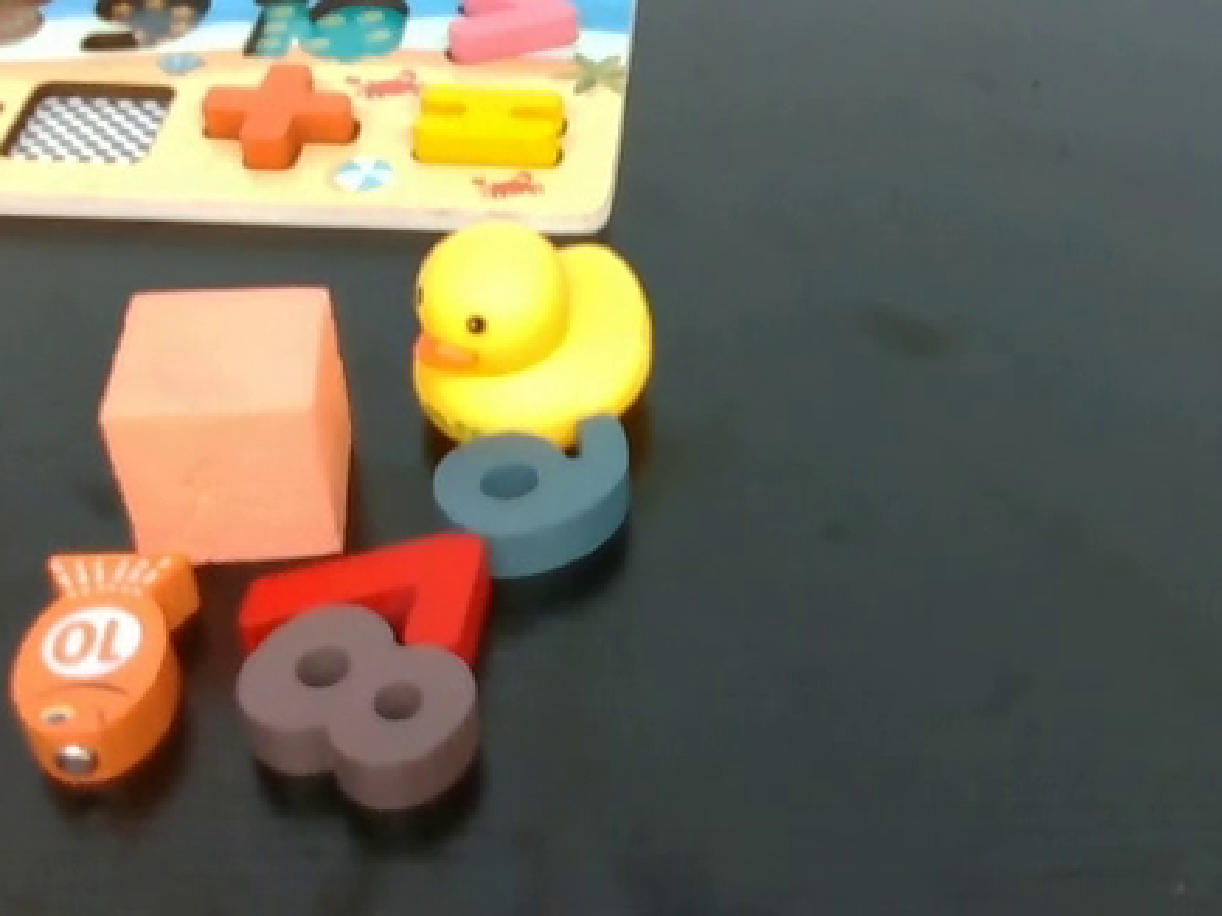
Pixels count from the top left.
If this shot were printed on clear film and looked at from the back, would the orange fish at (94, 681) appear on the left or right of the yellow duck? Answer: Right
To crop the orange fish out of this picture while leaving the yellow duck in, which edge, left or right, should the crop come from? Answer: Left
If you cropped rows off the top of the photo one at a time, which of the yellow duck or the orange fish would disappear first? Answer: The yellow duck
